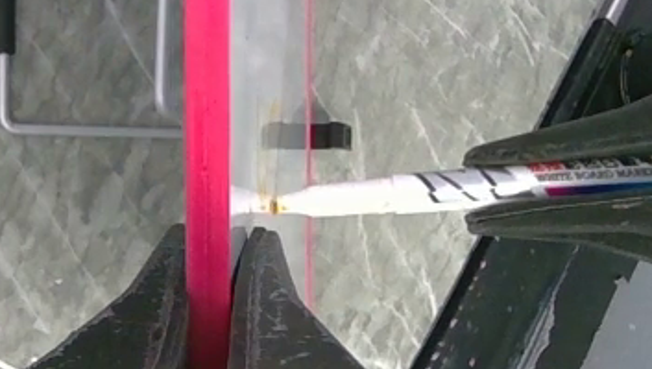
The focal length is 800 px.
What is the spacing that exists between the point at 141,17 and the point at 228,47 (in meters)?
0.280

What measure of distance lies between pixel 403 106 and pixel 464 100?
46mm

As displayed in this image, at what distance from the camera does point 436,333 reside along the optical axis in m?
0.485

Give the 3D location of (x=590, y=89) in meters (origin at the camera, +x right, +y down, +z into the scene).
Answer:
(0.173, -0.063, 0.540)

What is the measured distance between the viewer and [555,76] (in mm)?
528

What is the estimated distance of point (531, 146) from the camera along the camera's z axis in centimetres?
19.3

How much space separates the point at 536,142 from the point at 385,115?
26.4cm

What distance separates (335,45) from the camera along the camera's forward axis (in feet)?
1.422

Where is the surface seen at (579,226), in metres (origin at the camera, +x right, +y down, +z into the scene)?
(0.057, 0.009, 0.186)

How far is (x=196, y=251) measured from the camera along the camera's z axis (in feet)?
0.348

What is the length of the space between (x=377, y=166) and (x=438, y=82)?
0.219ft

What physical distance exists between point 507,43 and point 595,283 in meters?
0.174

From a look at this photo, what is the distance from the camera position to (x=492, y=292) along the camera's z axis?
0.503 meters

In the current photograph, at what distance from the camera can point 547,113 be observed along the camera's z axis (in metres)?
0.528

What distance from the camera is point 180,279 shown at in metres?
0.111

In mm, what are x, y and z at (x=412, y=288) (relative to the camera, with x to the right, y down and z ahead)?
(49, 60, 471)

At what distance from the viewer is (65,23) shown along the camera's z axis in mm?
351
